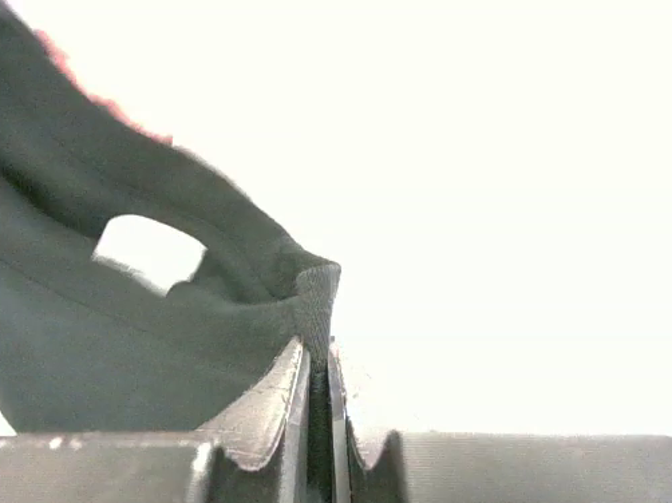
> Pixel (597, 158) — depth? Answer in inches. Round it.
23 inches.
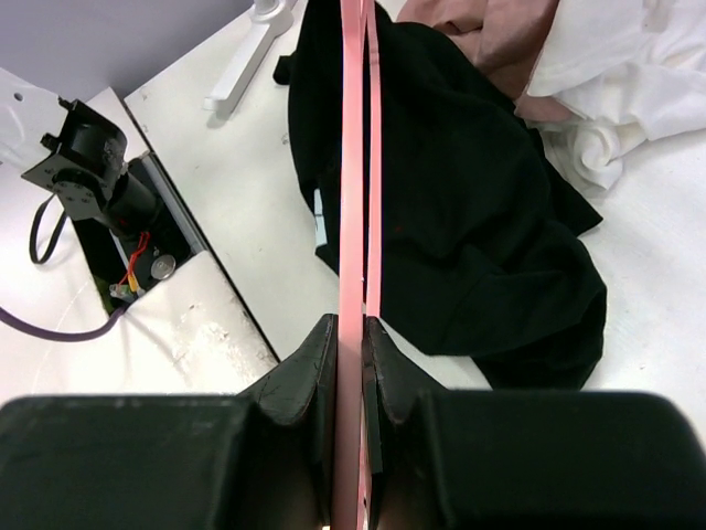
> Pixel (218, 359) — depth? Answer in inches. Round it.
16 inches.
